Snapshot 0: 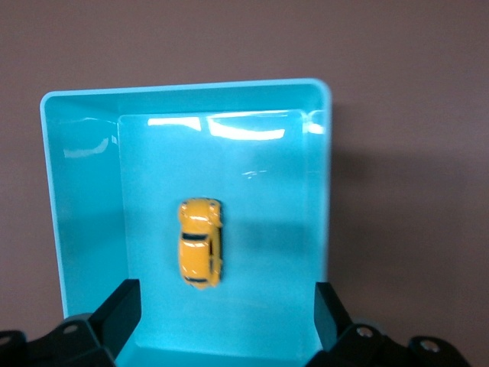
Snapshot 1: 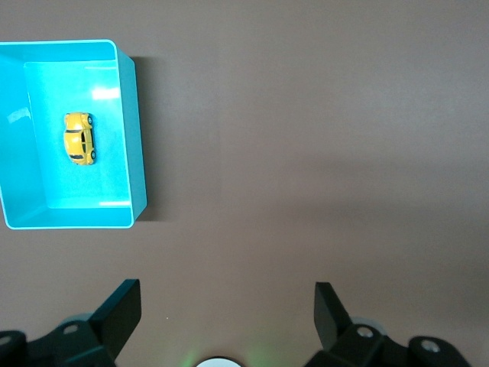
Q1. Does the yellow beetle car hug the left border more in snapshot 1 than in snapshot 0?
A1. yes

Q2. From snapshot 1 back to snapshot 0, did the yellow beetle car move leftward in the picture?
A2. no

